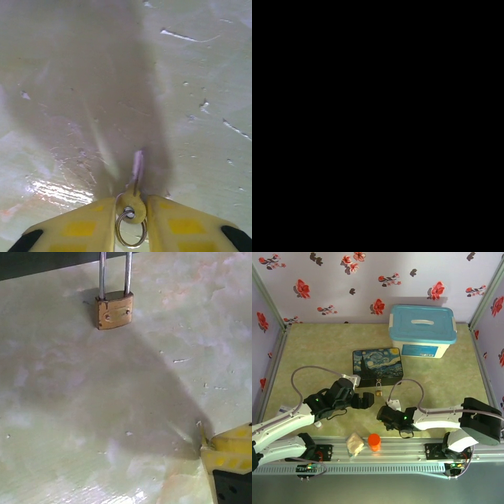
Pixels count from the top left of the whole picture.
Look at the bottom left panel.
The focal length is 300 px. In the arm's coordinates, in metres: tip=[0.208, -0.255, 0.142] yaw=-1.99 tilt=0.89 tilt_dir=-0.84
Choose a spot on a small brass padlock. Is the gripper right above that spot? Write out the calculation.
Small brass padlock: at (115, 310)
Going straight down, the gripper lands at: (52, 425)
Gap right in the image ≈ 0.036 m
Gap up in the image ≈ 0.084 m
Image right, in the arm's axes = (cos(yaw), sin(yaw)) = (cos(-1.99), sin(-1.99)) = (-0.407, -0.913)
Image up, in the arm's axes = (-sin(yaw), cos(yaw)) = (0.913, -0.407)
Move = gap right × image right + gap up × image up = 0.036 × (-0.407, -0.913) + 0.084 × (0.913, -0.407) = (0.062, -0.067) m
New position = tip + move = (0.208, -0.255) + (0.062, -0.067) = (0.270, -0.322) m
Length of the move = √(0.062² + (-0.067)²) = 0.091 m
Lined up (within 0.02 m)? 0.091 ≥ 0.02, so no
